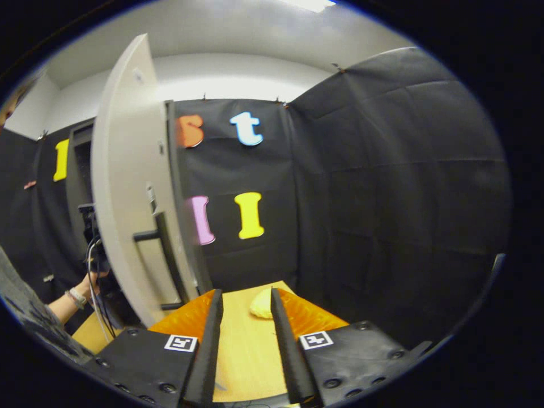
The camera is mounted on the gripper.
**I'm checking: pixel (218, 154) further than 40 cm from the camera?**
Yep

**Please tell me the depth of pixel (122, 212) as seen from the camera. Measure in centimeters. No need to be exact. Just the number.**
12

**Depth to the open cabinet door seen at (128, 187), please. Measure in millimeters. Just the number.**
139

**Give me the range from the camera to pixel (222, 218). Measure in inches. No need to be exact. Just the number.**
38

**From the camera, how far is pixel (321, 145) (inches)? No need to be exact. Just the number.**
35

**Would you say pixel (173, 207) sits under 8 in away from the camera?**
Nope

